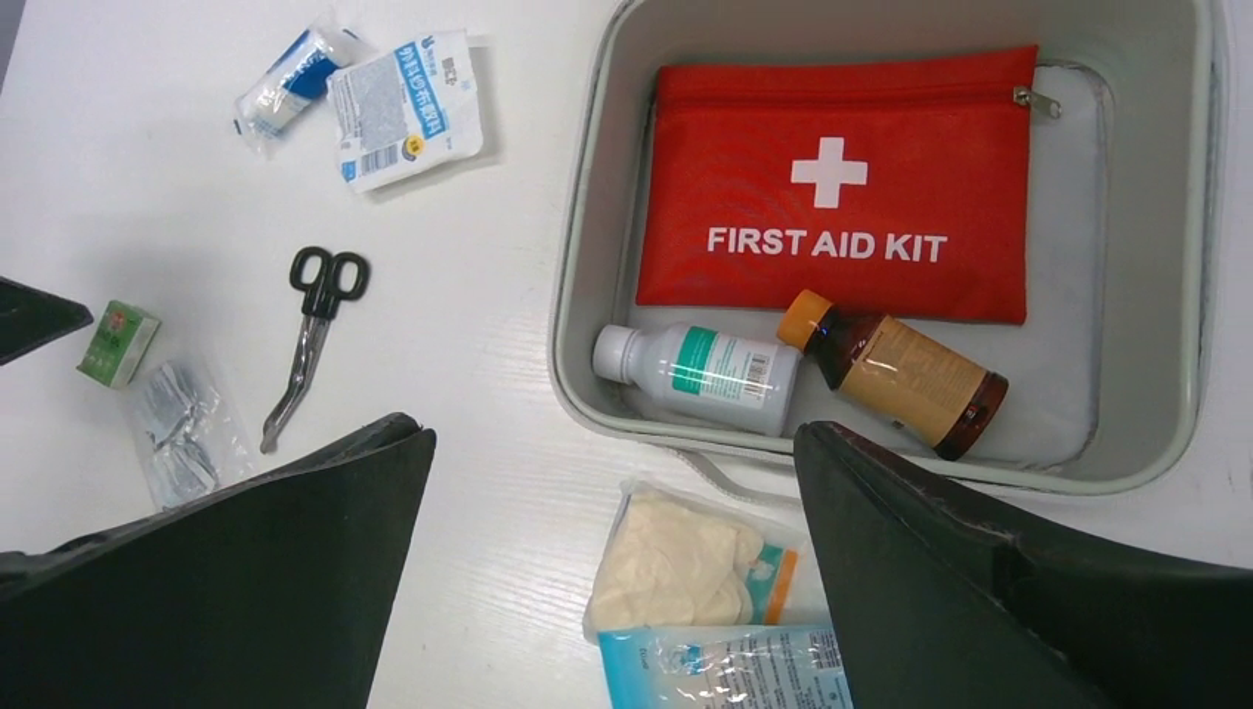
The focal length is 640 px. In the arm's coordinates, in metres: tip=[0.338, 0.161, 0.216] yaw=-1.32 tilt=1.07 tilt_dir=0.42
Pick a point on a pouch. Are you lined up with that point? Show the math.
Pouch: pixel (837, 188)
Where the gripper would land, going straight down: (703, 446)
Error right in the picture ≈ 0.061 m
Error up in the picture ≈ 0.129 m
Picture right, in the arm's axes = (cos(yaw), sin(yaw)) = (cos(-1.32), sin(-1.32)) = (0.248, -0.969)
Picture up, in the arm's axes = (-sin(yaw), cos(yaw)) = (0.969, 0.248)
Move = error right * picture right + error up * picture up = 0.061 * (0.248, -0.969) + 0.129 * (0.969, 0.248) = (0.140, -0.027) m
Target = tip + move = (0.338, 0.161) + (0.140, -0.027) = (0.478, 0.134) m
Length of the move = sqrt(0.140^2 + (-0.027)^2) = 0.143 m
Lined up (within 0.02 m)? 0.143 >= 0.02, so no
